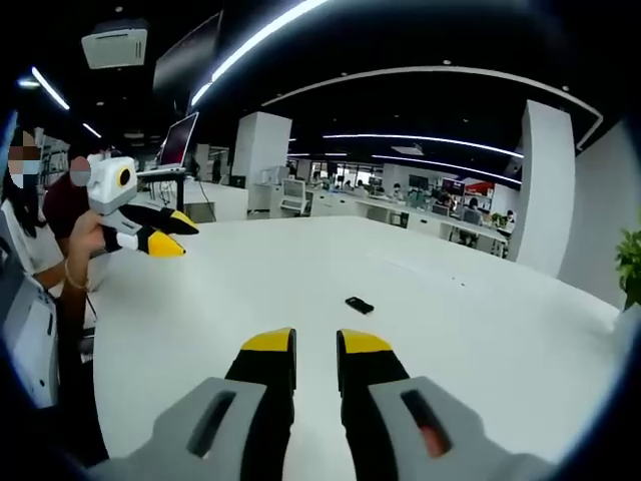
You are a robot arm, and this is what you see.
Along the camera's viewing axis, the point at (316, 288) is 33.9 cm out.
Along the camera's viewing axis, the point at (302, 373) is 16.9 cm out.
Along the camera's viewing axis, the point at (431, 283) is 40.3 cm out.
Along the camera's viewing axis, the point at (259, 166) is 467.3 cm out.
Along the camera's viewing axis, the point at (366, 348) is 8.8 cm out.
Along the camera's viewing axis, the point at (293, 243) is 56.3 cm out.
